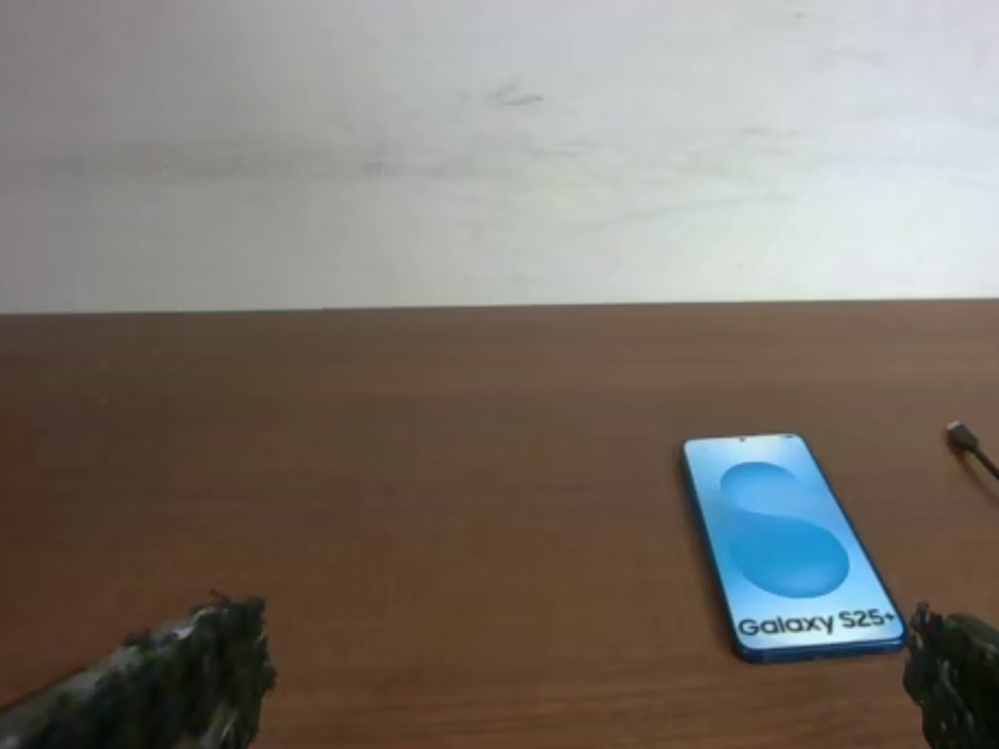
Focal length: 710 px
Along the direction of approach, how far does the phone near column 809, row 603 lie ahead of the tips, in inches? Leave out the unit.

6.7

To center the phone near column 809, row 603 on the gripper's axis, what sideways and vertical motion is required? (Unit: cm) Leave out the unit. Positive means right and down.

(+9.1, +14.9)

